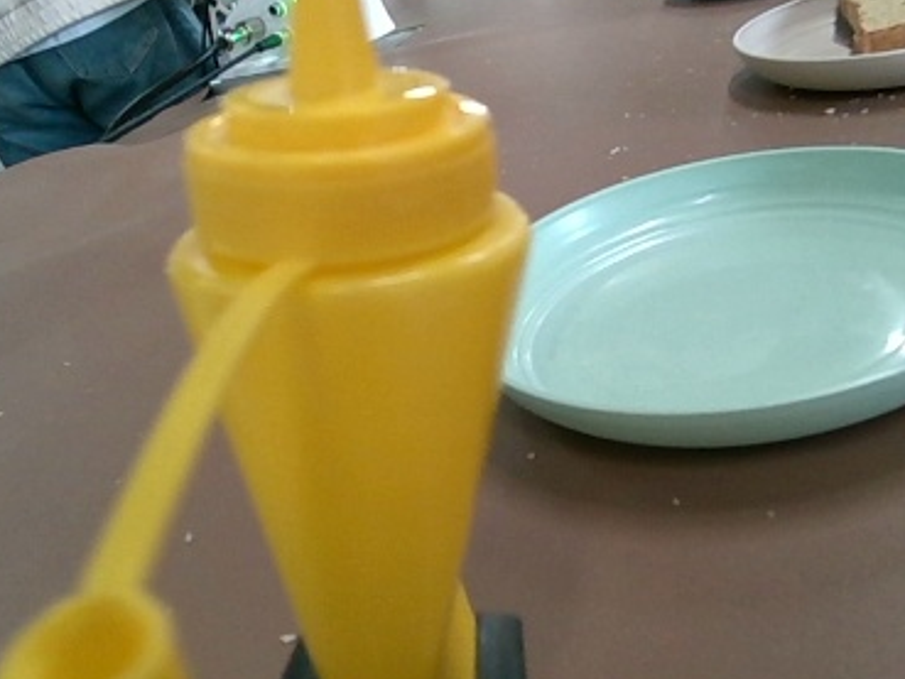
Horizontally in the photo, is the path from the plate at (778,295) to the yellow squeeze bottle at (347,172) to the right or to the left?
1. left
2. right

1. left

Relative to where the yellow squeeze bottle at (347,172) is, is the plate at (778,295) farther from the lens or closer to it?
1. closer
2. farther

2. farther

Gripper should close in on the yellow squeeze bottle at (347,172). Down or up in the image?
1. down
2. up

2. up

